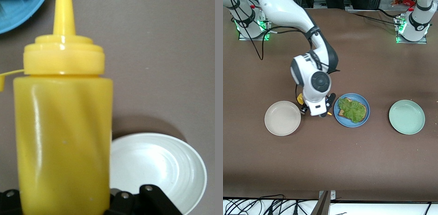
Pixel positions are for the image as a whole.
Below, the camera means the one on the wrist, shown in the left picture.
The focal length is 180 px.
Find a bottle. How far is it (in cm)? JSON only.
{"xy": [62, 139], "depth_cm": 7.5}
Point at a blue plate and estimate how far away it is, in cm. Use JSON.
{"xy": [4, 21], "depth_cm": 20.5}
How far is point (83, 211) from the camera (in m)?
0.08
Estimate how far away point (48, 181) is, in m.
0.08
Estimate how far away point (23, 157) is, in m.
0.08
